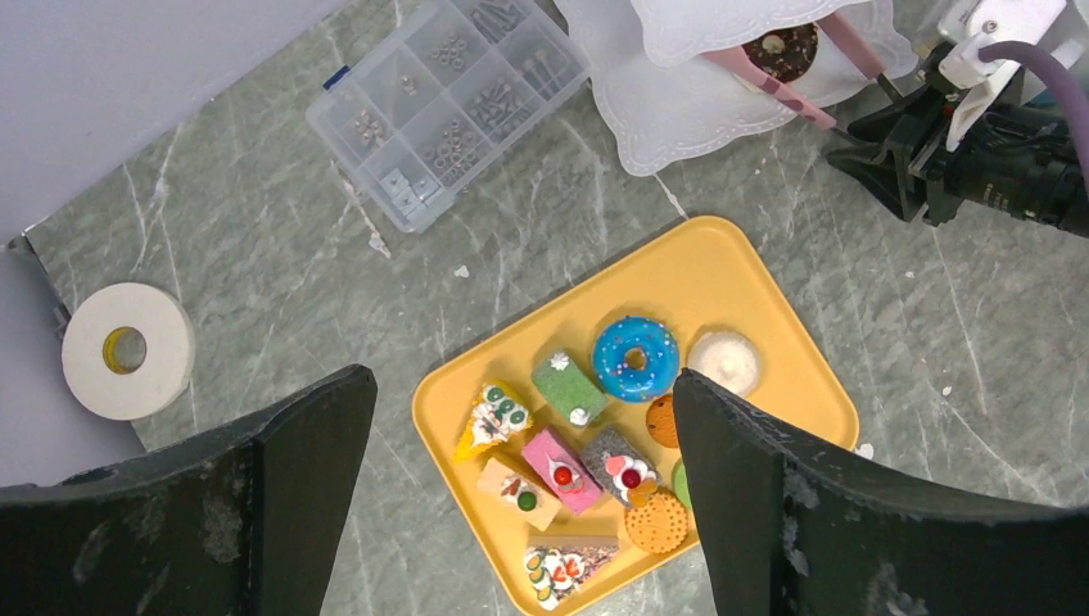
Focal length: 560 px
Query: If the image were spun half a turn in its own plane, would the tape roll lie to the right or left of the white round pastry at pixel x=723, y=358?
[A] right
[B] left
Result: [A]
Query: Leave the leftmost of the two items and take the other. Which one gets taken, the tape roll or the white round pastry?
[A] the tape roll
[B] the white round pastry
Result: [B]
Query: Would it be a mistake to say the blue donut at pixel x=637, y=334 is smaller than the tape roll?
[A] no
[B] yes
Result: [A]
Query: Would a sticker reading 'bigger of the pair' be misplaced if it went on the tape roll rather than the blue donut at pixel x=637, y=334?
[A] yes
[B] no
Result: [B]
